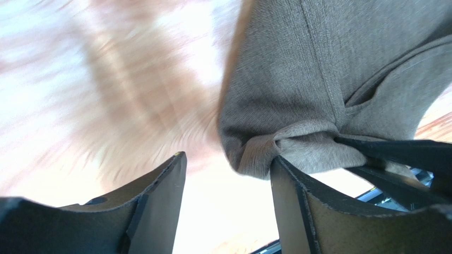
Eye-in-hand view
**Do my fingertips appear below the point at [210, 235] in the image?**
no

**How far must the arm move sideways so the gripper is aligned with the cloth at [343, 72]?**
9.4 centimetres right

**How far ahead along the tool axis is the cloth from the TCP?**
7.6 centimetres

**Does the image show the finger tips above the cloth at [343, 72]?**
no

